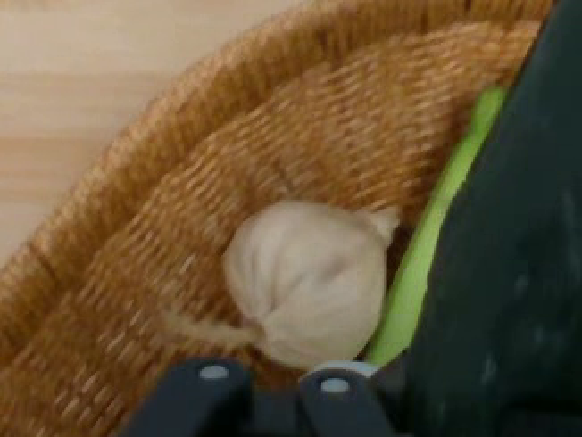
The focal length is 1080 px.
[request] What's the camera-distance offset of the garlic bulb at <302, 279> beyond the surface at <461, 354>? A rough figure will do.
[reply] The camera's distance to the garlic bulb at <302, 279> is greater than its distance to the surface at <461, 354> by 149 millimetres.
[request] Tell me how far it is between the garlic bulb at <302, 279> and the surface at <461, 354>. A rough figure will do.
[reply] The distance from the garlic bulb at <302, 279> to the surface at <461, 354> is 151 millimetres.
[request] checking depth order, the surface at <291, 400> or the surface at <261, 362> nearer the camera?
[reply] Between the surface at <261, 362> and the surface at <291, 400>, the nearer to the camera turns out to be the surface at <291, 400>.
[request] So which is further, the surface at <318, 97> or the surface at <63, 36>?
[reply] In terms of distance to the camera, between the surface at <318, 97> and the surface at <63, 36> the larger belongs to the surface at <63, 36>.
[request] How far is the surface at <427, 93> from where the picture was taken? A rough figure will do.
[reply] Along the camera's viewing axis, the surface at <427, 93> is 334 millimetres out.
